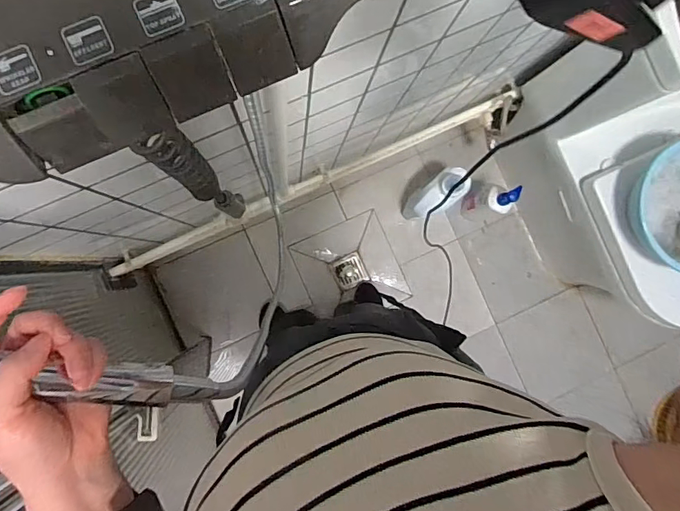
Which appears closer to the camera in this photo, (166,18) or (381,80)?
(166,18)

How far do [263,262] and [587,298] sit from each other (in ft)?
3.216

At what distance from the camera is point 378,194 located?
1.373 m

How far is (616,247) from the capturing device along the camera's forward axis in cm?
102.3

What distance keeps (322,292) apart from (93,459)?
1.068 m

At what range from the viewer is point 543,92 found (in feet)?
3.555

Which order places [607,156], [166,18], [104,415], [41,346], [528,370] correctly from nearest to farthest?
[166,18], [41,346], [104,415], [607,156], [528,370]

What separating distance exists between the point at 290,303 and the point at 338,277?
16.1cm

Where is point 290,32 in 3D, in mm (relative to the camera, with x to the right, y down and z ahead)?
(-19, -83, 169)

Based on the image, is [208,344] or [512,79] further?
[208,344]

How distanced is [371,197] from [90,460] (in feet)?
3.753

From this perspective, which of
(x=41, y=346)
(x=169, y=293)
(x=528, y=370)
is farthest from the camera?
(x=528, y=370)

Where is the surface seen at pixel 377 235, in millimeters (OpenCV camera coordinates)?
(114, -62, 1381)

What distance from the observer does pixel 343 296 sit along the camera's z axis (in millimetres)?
1380

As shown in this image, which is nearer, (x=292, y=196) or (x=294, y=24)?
(x=294, y=24)

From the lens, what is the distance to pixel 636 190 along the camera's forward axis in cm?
96.1

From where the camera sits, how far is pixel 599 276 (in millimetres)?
1145

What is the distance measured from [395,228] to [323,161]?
33.9 centimetres

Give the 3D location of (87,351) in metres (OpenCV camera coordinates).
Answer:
(-0.163, 0.062, 0.297)

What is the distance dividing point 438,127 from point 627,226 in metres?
0.478

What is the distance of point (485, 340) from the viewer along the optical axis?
1408 millimetres

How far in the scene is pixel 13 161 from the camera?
0.163 meters

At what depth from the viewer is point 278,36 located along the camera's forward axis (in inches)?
6.62
